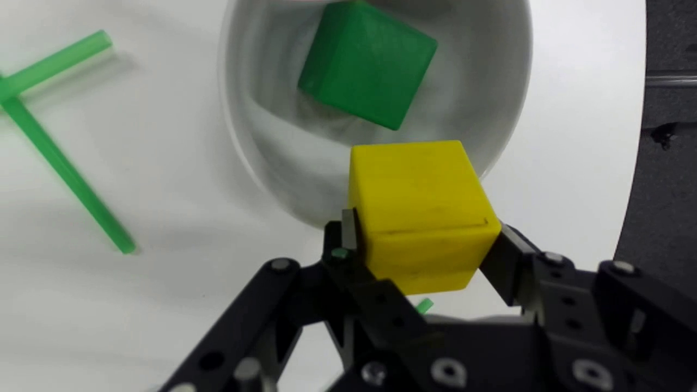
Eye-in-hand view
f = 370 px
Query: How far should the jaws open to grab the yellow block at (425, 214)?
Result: 2.1 inches wide.
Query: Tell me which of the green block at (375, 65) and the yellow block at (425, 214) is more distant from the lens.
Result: The green block is the farther one.
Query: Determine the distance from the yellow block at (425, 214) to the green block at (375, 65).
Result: I get 3.3 inches.
